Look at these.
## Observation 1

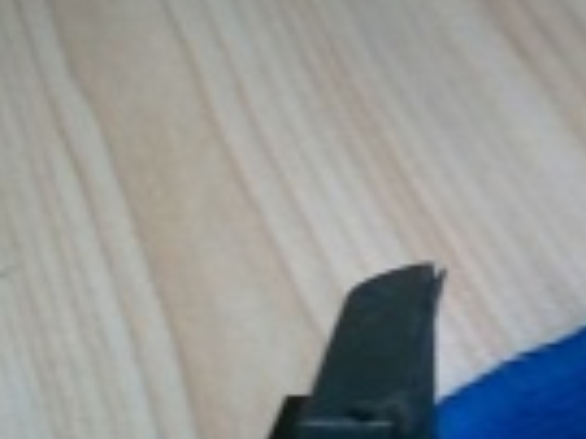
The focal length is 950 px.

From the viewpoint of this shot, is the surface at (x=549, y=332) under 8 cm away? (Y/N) N
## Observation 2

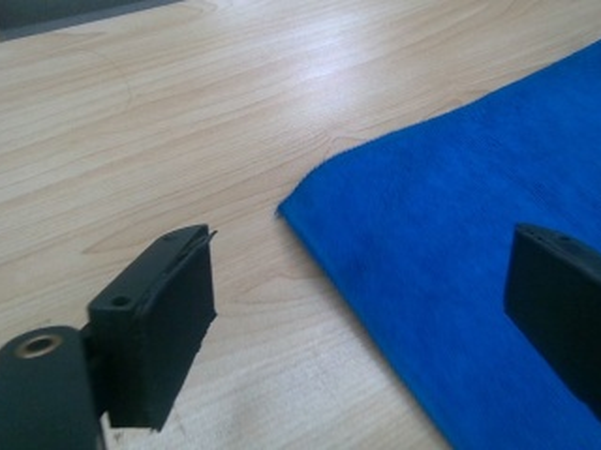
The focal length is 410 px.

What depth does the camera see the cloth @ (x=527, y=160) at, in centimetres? 22.9 cm
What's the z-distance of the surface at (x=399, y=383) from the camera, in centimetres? 15.9 cm
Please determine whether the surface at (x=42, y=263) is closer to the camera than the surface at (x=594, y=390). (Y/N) N
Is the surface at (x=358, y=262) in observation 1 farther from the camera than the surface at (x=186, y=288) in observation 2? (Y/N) Y
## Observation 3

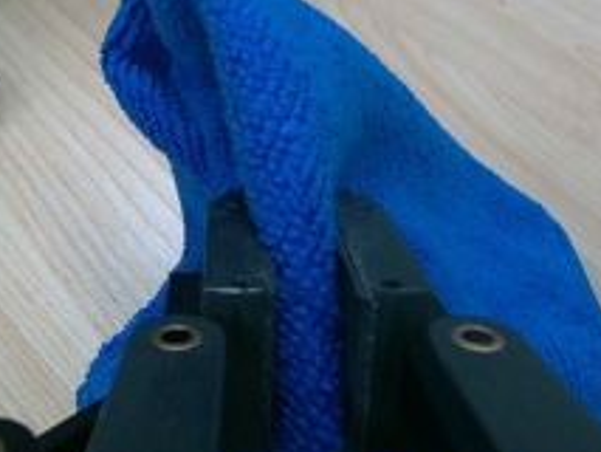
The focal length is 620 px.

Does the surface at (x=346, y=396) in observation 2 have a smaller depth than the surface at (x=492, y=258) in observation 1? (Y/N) N
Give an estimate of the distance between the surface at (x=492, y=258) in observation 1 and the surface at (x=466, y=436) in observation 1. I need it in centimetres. 2.7 cm
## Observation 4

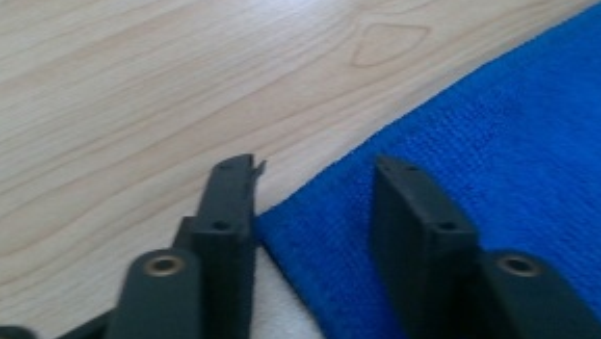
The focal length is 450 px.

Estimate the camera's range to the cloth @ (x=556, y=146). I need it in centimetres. 11.2 cm
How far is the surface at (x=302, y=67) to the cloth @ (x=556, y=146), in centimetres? 7.1 cm
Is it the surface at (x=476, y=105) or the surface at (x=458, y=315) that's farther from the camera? the surface at (x=476, y=105)
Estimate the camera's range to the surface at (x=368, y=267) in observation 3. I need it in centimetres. 8.2 cm
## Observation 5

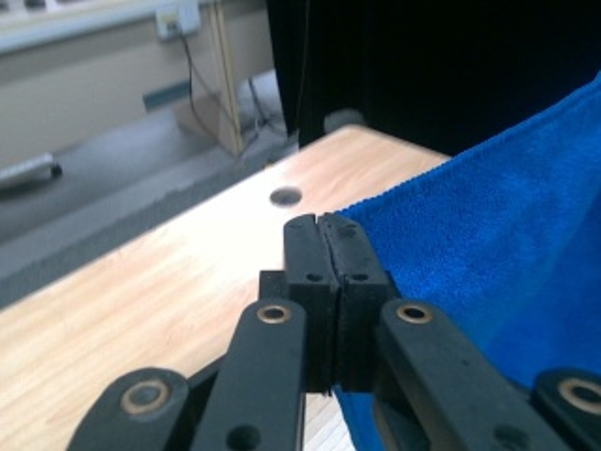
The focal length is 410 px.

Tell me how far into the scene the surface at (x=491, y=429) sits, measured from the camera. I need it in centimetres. 4.7 cm
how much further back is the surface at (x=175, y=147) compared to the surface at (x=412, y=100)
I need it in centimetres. 46.4 cm
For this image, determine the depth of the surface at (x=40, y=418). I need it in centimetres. 36.2 cm
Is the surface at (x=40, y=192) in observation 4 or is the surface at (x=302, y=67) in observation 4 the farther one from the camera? the surface at (x=302, y=67) in observation 4
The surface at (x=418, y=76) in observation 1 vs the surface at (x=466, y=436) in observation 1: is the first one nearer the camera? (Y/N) N
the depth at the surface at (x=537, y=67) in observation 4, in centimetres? 13.2 cm
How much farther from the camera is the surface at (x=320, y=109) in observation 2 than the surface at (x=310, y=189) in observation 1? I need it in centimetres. 9.8 cm
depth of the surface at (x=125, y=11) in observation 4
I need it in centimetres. 14.7 cm
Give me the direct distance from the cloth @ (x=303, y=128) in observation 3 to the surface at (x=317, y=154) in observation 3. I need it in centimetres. 0.4 cm
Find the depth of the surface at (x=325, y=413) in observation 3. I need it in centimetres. 8.5 cm
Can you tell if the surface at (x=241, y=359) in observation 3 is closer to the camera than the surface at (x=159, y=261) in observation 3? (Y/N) Y
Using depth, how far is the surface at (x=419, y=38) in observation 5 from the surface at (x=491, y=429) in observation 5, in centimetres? 154.9 cm
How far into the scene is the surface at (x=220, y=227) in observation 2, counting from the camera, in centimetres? 19.7 cm
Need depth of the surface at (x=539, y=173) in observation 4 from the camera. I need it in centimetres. 10.7 cm
